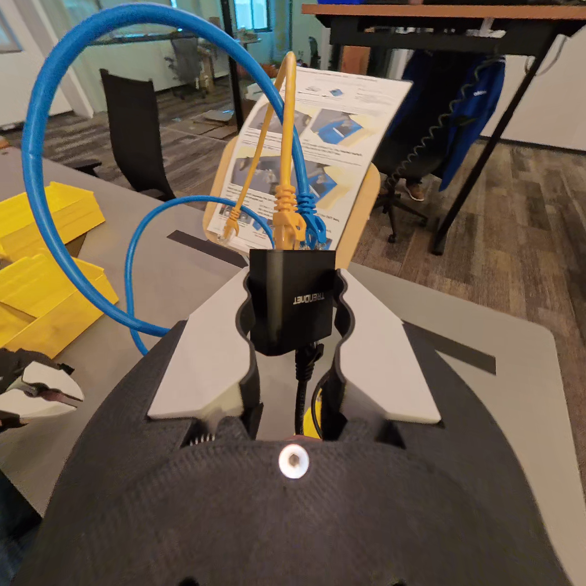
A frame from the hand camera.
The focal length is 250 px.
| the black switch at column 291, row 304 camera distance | 12 cm. |
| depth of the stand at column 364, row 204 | 44 cm. |
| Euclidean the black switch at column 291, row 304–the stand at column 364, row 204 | 38 cm. |
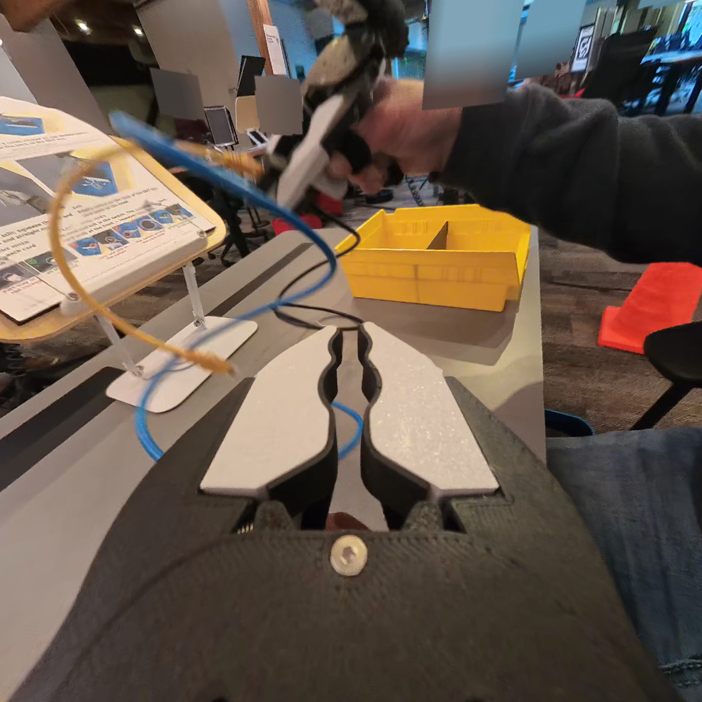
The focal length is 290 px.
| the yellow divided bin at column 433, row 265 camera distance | 45 cm. |
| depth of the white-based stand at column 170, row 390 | 45 cm. |
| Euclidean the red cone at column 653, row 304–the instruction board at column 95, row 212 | 169 cm. |
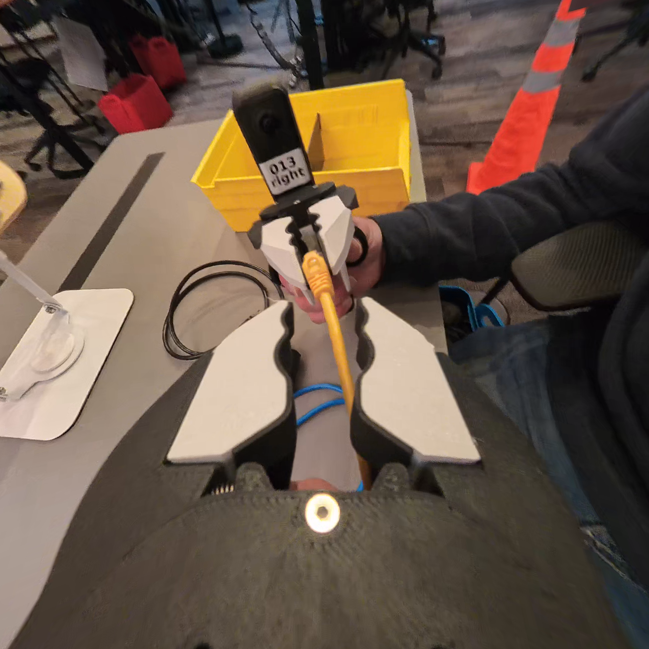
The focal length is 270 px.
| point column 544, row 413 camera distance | 28 cm. |
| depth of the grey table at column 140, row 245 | 49 cm. |
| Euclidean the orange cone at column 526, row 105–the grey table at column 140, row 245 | 139 cm. |
